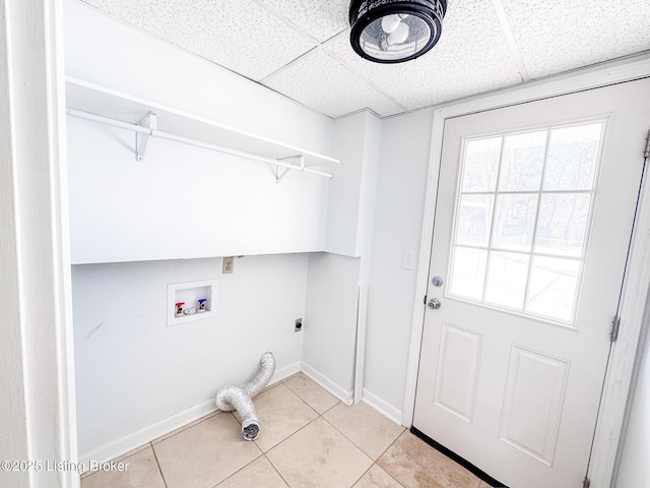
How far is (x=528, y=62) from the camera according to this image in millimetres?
1183

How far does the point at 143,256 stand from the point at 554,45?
6.72 feet

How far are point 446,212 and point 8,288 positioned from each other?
1.75m

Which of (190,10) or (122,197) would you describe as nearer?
(190,10)

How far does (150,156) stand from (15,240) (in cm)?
115

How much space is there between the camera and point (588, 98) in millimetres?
1195

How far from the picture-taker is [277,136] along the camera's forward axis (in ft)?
5.61

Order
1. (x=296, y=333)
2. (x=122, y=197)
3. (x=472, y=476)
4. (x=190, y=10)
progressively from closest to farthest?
(x=190, y=10) < (x=122, y=197) < (x=472, y=476) < (x=296, y=333)

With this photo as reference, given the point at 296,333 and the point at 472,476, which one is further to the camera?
the point at 296,333

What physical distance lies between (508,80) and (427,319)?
1.42 meters

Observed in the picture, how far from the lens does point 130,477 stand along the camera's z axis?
1.36m

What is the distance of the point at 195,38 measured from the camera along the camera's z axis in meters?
1.19

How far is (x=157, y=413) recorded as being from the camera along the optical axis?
1.61 m

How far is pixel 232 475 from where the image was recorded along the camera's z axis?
1.41m

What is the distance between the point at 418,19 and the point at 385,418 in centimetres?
228

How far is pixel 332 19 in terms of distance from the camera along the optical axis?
1.02 m

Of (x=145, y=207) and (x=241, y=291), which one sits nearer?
(x=145, y=207)

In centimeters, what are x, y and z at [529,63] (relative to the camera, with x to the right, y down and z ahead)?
(94, -83, 119)

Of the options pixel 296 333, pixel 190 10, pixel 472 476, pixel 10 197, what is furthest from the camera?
pixel 296 333

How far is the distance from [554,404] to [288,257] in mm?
1832

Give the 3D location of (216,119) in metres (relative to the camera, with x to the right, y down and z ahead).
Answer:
(-0.60, -0.69, 1.44)

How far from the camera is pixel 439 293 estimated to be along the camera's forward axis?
1.66 metres

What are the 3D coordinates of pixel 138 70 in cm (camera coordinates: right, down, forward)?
(-86, -80, 119)
